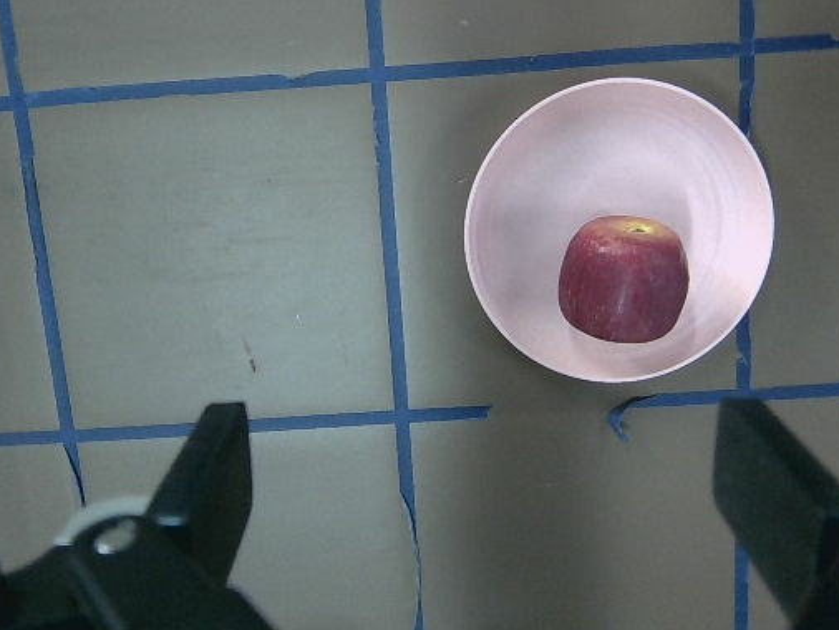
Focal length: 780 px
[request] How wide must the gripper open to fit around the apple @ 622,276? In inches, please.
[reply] That'd be about 3 in.
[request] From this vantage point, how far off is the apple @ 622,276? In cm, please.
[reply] It's 45 cm away.
